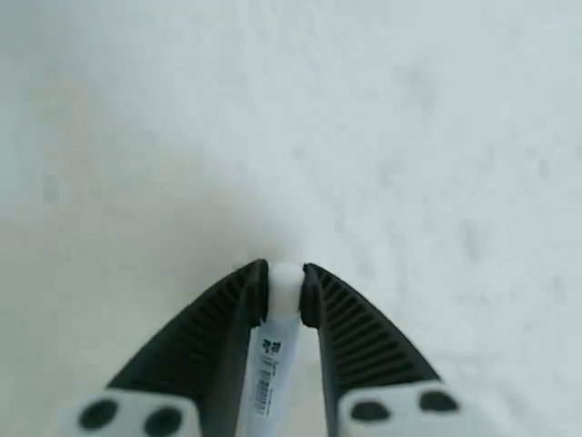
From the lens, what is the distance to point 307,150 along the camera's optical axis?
0.147m

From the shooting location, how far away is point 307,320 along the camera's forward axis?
0.127m

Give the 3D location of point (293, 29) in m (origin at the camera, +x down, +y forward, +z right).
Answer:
(-0.062, 0.135, -0.002)

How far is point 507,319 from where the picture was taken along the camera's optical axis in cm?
15.6

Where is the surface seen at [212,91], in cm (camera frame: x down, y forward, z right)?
(-4.4, 14.3, -3.1)

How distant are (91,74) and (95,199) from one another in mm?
47

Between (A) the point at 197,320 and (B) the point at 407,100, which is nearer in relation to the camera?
(A) the point at 197,320

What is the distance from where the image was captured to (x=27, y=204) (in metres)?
0.162

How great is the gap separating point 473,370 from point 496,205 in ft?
0.221

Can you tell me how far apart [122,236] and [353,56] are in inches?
4.38

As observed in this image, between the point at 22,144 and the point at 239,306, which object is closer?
the point at 239,306

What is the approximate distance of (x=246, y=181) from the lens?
15.2 centimetres

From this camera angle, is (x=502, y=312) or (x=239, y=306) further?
(x=502, y=312)

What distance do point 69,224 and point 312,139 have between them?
10.4 cm

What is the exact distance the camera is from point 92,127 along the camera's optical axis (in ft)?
0.504

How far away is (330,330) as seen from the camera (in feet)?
0.347

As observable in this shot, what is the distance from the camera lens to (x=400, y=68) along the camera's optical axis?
136 millimetres
